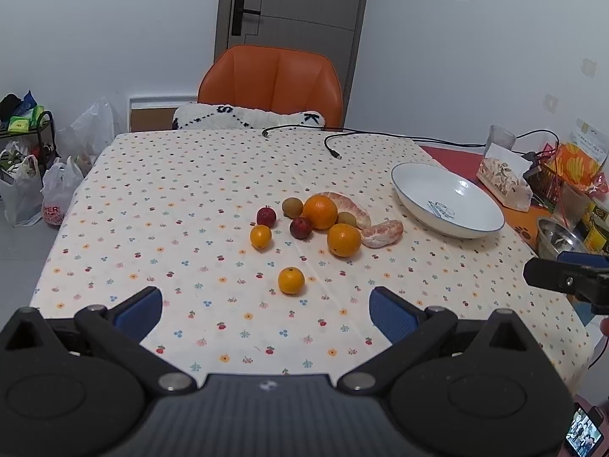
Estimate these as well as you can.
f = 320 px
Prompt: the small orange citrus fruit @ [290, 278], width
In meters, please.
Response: 0.025 meters

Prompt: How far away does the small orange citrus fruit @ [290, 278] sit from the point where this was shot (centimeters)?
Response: 28.8 centimeters

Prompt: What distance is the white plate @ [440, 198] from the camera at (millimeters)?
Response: 490 millimeters

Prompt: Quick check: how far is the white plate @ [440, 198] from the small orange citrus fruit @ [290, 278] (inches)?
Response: 14.0 inches

